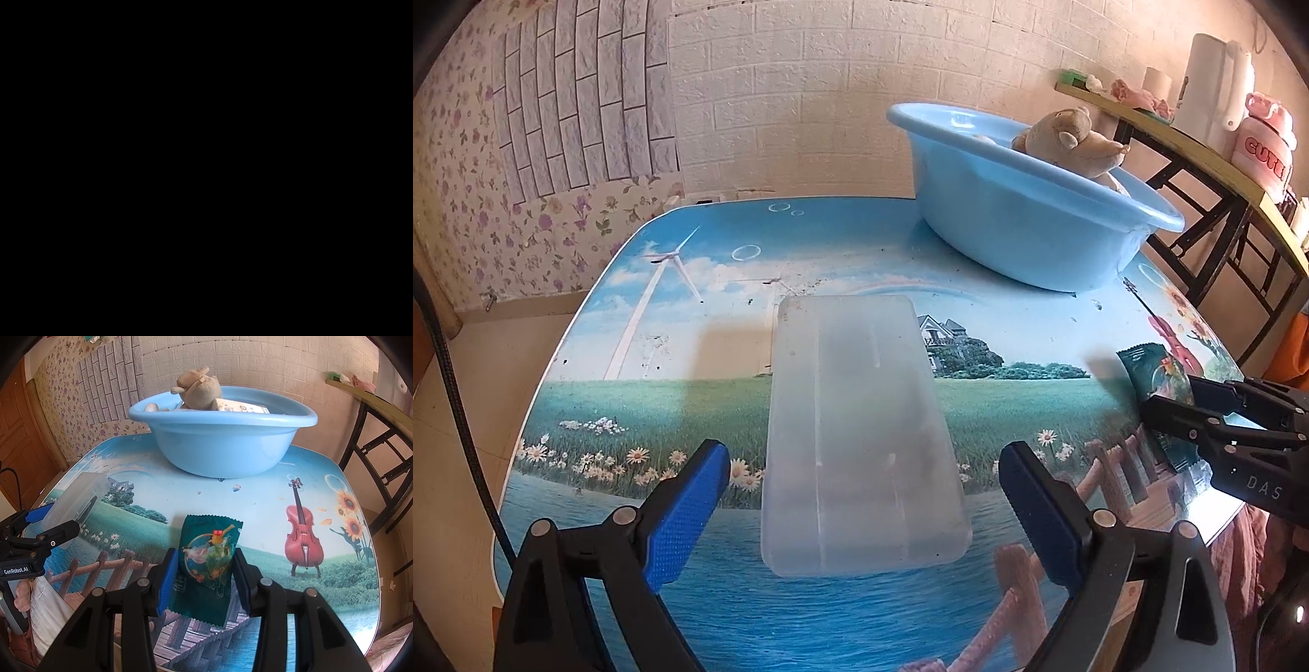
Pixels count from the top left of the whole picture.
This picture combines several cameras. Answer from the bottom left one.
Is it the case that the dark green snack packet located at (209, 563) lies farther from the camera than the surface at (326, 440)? no
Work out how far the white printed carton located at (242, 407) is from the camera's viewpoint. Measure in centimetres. I'd say 13.0cm.
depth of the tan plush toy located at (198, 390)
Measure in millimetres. 117mm.
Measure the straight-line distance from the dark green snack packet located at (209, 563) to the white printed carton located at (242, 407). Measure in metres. Looks like 0.145m.
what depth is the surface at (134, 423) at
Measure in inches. Maybe 32.7in.
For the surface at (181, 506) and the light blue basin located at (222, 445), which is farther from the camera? The surface at (181, 506).
